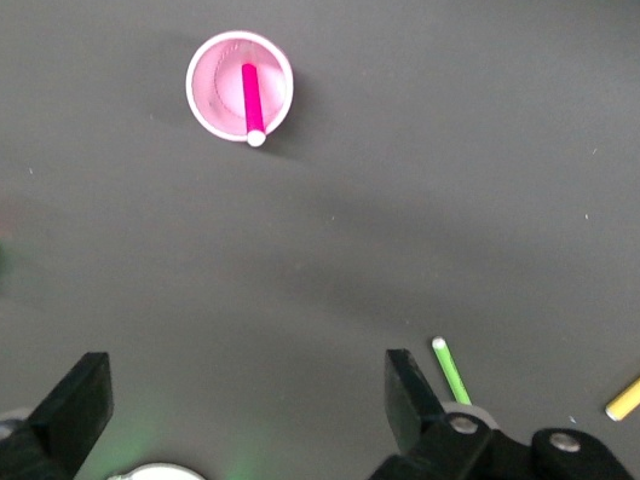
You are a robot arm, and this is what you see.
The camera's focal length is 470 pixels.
> Would a 6 inches advance of the TCP along its approach vector fall short of the pink marker at [255, 127]? Answer yes or no.
Yes.
> what correction lines the end effector up with the pink cup? horizontal and vertical
The in-plane displacement between the gripper axis and the pink cup amounts to 2.2 inches to the left and 6.2 inches up.
> camera image wise should i go up or down to be aiming at the pink marker at [255, 127]
In the gripper's camera frame, the direction toward the pink marker at [255, 127] is up.
> Is the gripper going to be short of the pink cup even after moving 6 inches in the direction it points? Answer yes or no.
Yes.
